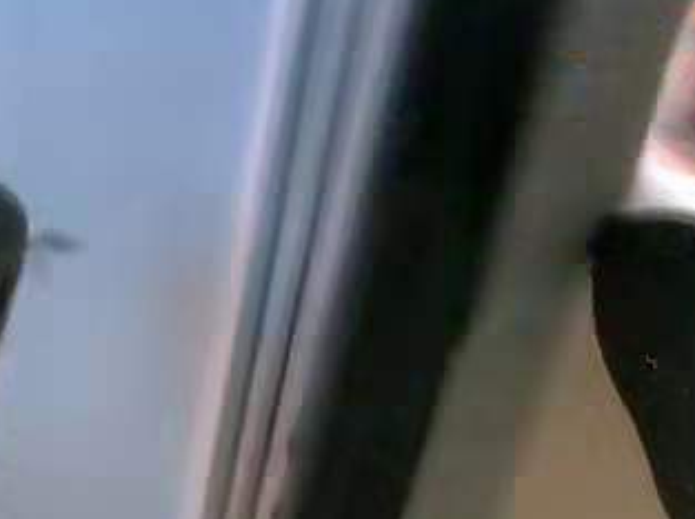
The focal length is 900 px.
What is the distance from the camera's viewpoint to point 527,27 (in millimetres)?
84

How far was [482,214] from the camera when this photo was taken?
9.4cm

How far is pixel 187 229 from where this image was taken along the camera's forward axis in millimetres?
106

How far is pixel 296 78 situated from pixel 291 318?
2.7 cm

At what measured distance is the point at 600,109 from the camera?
0.092 m

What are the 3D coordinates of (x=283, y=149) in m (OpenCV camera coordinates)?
(-0.007, -0.012, 0.095)

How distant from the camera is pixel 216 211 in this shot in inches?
4.08

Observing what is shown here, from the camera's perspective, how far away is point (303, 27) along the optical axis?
0.088 metres

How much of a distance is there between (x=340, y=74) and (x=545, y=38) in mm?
20

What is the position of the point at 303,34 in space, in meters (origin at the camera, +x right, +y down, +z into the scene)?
(-0.004, -0.023, 0.089)

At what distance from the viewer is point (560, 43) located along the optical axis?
3.38 inches

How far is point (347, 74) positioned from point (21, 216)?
36 mm

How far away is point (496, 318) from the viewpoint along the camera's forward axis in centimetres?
10.1

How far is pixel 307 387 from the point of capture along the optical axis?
0.336ft

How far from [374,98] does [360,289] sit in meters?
0.021

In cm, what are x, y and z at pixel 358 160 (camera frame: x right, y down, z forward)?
(0.1, -1.0, 9.1)

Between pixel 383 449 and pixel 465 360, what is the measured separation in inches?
0.54
